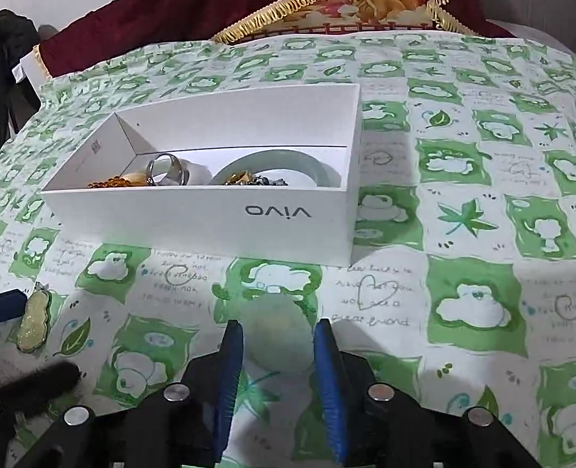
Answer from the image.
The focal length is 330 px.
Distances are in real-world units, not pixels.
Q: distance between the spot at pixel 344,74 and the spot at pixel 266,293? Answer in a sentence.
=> It's about 0.234 meters.
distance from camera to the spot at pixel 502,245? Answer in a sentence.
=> The spot at pixel 502,245 sits about 0.135 meters away.
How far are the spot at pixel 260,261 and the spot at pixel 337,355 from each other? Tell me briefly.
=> Roughly 0.073 meters.
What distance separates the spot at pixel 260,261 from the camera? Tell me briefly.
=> Roughly 0.156 meters from the viewpoint.
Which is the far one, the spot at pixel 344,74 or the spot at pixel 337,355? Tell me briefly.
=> Looks like the spot at pixel 344,74.
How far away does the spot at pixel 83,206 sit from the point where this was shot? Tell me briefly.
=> Maybe 0.160 meters.
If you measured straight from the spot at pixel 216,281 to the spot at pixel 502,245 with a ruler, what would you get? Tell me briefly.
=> Roughly 0.139 meters in a straight line.
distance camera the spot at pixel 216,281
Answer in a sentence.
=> It's about 0.152 meters away.
